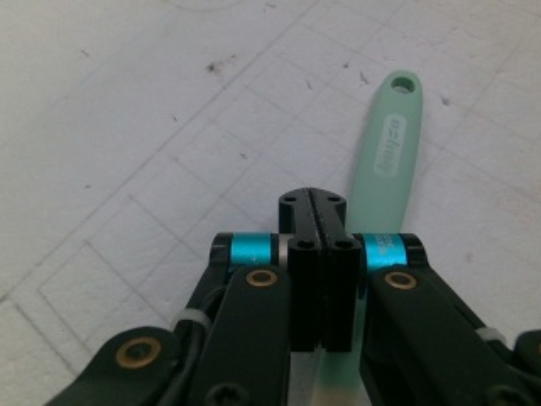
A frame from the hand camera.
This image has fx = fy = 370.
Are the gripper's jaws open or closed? The gripper's jaws are closed together.
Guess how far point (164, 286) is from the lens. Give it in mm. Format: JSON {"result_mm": 110}
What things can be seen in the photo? A black gripper with blue parts, a mint-green handled utensil, and a white surface with faint lines
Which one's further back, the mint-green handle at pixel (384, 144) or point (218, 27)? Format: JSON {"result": "point (218, 27)"}
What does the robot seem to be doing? Possibly reaching for a utensil
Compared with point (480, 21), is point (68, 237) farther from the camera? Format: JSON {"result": false}
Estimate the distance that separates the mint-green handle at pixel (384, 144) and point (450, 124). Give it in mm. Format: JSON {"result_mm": 28}
